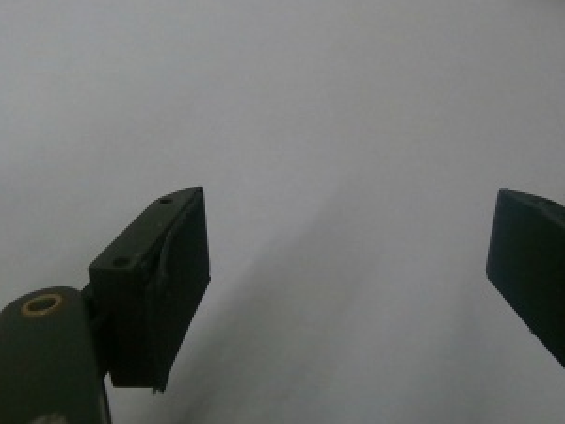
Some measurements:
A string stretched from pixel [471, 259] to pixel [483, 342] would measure 3.1 cm.
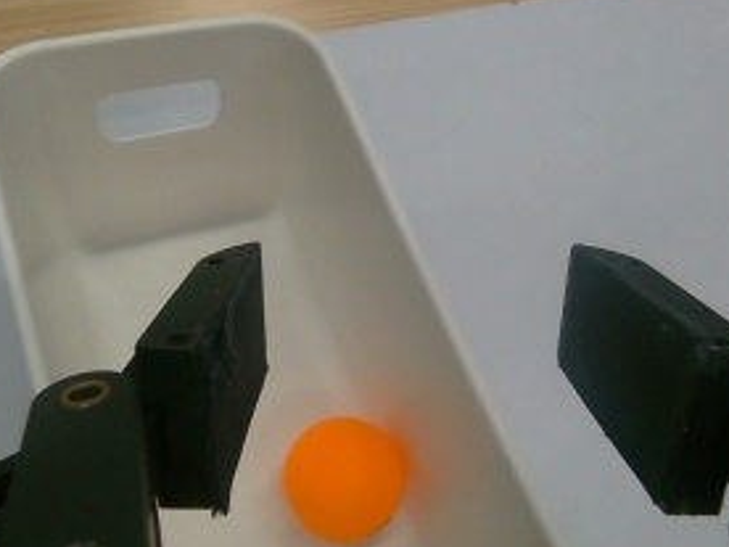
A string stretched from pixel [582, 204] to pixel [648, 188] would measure 4.5 cm.
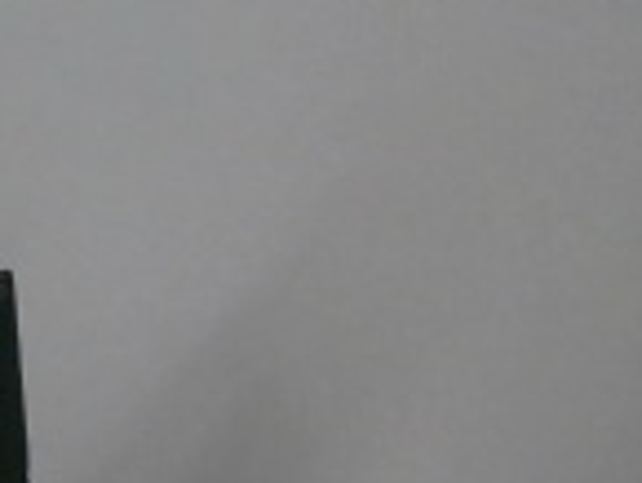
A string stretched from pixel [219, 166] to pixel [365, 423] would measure 5.9 cm.
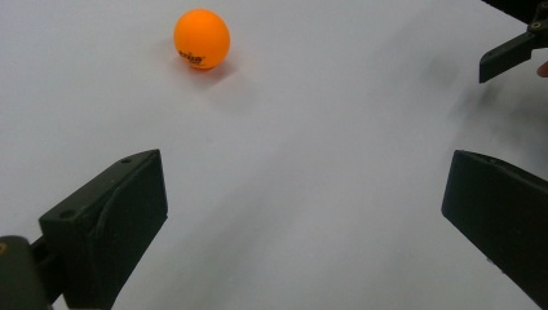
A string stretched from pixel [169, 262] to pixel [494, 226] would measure 13.9 cm.
